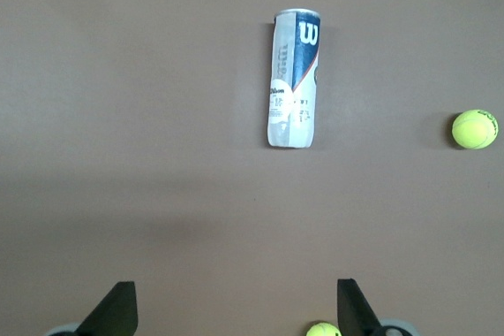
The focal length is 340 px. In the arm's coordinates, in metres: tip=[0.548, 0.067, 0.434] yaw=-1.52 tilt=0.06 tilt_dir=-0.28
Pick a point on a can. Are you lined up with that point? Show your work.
Can: at (297, 26)
Spot straight below the gripper: (246, 178)
Gap right in the image ≈ 0.081 m
Gap up in the image ≈ 0.241 m
Image right, in the arm's axes = (cos(yaw), sin(yaw)) = (cos(-1.52), sin(-1.52)) = (0.051, -0.999)
Image up, in the arm's axes = (-sin(yaw), cos(yaw)) = (0.999, 0.051)
Move = gap right × image right + gap up × image up = 0.081 × (0.051, -0.999) + 0.241 × (0.999, 0.051) = (0.245, -0.069) m
New position = tip + move = (0.548, 0.067) + (0.245, -0.069) = (0.793, -0.002) m
Distance to move = √(0.245² + (-0.069)²) = 0.255 m
Lined up (within 0.02 m)? 0.255 ≥ 0.02, so no
